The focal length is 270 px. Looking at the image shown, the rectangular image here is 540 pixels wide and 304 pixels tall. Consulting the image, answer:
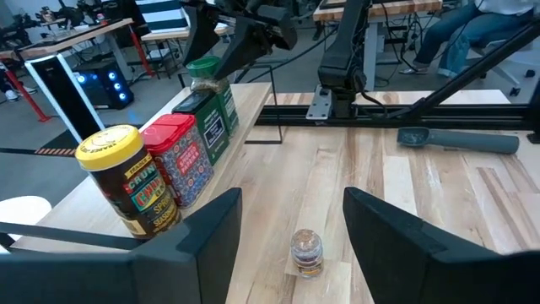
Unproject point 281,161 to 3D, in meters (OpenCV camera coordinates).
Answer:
(0.020, 0.015, 0.579)

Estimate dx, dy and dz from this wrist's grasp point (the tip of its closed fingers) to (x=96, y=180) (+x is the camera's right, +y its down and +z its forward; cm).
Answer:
(-15.1, 0.2, 10.8)

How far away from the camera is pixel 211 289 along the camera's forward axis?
0.067 m

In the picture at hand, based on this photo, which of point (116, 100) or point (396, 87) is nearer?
point (396, 87)

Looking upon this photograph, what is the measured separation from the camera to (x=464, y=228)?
0.386 meters

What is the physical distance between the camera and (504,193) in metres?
0.423

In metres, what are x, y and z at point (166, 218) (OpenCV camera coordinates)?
(-0.100, 0.061, 0.260)

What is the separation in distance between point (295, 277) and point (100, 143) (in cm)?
28.8

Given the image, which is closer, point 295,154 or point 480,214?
point 480,214

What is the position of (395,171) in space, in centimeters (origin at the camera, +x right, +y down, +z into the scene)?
(22.7, 3.2, 50.1)

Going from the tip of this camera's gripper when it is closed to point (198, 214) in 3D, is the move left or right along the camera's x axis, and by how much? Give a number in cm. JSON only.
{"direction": "left", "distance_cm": 3.1}

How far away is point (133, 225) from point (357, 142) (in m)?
0.473

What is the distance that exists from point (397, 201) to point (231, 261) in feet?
1.379

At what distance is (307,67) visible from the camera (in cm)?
327.9

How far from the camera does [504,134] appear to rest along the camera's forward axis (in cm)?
53.0

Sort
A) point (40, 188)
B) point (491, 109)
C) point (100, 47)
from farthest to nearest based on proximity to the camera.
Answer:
1. point (100, 47)
2. point (40, 188)
3. point (491, 109)

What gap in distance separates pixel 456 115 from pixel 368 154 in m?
0.224

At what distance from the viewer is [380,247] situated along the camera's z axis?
0.079 meters

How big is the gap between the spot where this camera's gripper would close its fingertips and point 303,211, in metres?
0.360

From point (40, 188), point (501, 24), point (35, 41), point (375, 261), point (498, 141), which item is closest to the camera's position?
point (375, 261)

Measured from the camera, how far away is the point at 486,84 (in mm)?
2123

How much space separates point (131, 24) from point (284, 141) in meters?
3.904

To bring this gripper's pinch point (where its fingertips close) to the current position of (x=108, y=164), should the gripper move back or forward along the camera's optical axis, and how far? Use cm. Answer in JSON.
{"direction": "forward", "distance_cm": 9.8}

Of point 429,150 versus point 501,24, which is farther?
point 501,24

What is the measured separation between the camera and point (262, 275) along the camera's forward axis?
1.242 feet

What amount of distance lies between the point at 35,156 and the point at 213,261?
11.163 ft

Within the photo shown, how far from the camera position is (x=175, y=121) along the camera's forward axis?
0.286 m
